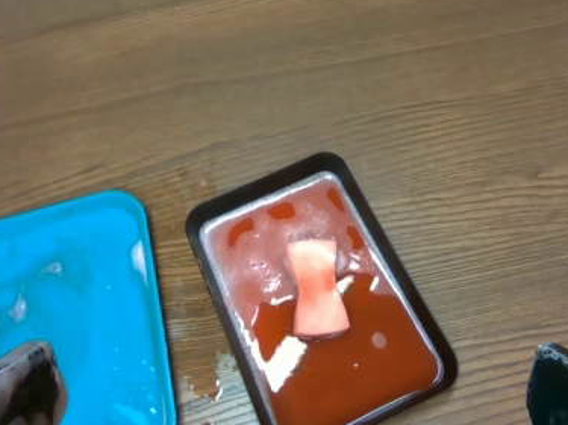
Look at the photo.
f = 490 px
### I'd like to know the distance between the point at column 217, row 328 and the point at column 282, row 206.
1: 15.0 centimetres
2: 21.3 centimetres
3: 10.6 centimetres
1

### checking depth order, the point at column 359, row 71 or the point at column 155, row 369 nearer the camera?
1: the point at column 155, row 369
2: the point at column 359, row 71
1

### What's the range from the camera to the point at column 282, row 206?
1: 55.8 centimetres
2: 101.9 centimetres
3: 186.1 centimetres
1

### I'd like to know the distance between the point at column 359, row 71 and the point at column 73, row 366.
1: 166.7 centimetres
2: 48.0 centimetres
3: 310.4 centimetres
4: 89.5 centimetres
2

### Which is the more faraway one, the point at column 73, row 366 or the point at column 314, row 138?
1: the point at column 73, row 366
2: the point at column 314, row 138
2

